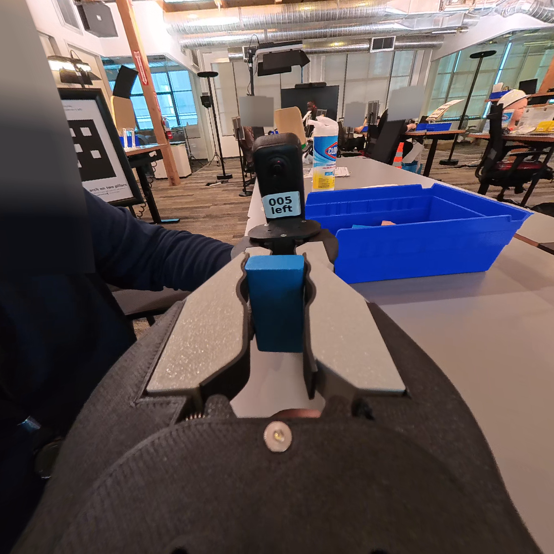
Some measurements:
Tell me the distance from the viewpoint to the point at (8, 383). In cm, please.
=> ~21.3 cm.
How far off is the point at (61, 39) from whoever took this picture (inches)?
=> ~148.9 in.
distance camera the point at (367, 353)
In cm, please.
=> ~7.3 cm.
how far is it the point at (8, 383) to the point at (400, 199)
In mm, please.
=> ~657 mm.
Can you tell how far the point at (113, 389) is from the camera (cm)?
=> ~6.2 cm.
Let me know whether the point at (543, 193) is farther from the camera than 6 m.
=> No.
